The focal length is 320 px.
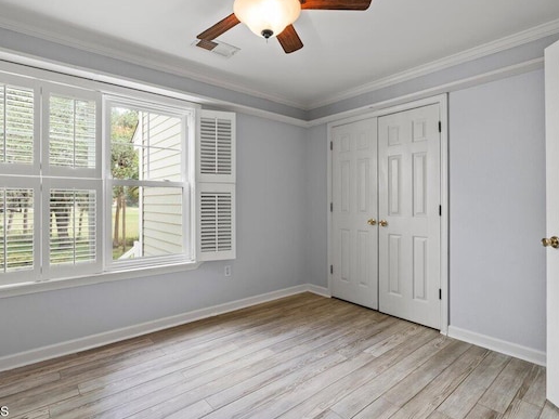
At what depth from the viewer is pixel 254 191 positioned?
3818 millimetres

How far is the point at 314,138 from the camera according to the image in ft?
14.1

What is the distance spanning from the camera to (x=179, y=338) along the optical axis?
9.40 ft

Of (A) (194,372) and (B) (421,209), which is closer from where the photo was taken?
(A) (194,372)

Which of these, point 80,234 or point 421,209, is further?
point 421,209

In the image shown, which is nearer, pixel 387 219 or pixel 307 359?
pixel 307 359

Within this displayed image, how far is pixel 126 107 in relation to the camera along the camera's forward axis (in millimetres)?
2880

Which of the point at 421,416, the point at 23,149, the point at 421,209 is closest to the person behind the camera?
the point at 421,416

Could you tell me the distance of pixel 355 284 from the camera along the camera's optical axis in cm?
384

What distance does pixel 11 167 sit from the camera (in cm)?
225

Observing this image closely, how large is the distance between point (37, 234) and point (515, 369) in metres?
3.72

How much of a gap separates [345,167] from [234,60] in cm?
180

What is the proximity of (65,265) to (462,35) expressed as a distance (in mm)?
3653

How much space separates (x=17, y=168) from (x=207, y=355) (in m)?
2.03

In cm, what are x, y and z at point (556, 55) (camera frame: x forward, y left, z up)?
(196, -168, 94)

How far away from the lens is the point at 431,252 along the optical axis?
3.15 metres

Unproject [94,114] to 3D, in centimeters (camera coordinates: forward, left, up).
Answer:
(262, 158, 81)

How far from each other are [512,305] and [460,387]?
2.98 ft

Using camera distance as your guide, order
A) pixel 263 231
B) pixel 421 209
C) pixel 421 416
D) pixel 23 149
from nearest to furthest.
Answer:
pixel 421 416
pixel 23 149
pixel 421 209
pixel 263 231

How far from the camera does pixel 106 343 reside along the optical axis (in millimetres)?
2719

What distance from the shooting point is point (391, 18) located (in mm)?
2289

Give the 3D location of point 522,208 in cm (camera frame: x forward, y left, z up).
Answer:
(259, -193, 1)

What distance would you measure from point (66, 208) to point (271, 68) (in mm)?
2256
